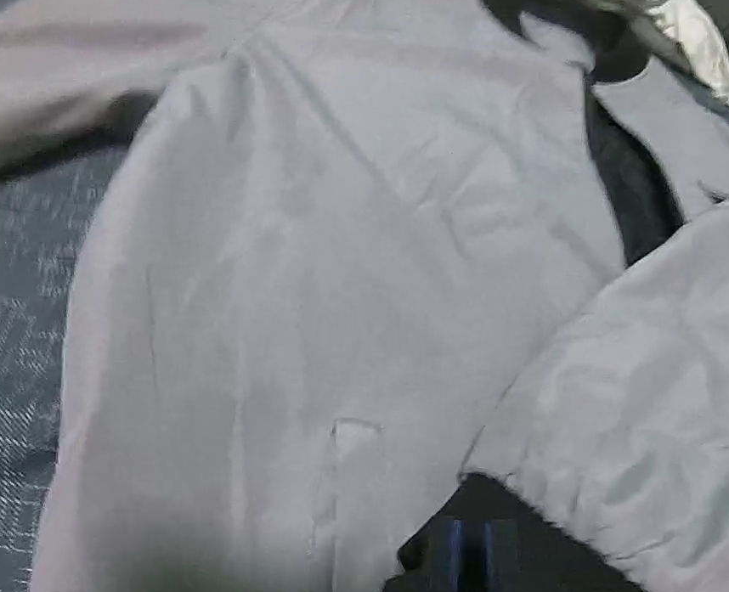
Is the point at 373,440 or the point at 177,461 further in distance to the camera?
the point at 373,440

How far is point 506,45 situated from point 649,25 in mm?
324

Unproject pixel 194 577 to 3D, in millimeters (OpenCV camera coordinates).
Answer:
(-42, 61, 103)

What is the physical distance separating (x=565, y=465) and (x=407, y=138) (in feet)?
0.469

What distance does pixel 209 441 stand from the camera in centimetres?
11.9

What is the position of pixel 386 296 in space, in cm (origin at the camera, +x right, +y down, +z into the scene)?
(0.7, 0.0, 16.3)

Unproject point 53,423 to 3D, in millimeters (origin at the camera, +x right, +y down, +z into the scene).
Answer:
(-89, 30, 125)

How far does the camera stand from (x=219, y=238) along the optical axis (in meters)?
0.151

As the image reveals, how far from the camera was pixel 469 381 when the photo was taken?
0.510ft

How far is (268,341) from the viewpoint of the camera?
0.140m

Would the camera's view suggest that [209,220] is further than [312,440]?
Yes

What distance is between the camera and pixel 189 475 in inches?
4.44

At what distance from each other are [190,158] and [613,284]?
171 mm

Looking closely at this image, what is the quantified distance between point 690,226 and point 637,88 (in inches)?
7.48

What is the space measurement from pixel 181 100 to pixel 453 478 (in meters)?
0.155

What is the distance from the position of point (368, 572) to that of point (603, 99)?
0.359 m

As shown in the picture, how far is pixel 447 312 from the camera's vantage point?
0.553 ft

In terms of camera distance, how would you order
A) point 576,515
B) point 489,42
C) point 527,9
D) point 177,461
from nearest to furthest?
point 177,461 < point 576,515 < point 489,42 < point 527,9

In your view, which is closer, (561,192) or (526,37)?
(561,192)

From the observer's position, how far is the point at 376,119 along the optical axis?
211 mm

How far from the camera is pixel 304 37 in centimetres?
23.0

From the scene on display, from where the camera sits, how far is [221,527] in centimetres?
10.9

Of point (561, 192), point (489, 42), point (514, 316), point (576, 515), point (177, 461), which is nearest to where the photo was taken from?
point (177, 461)
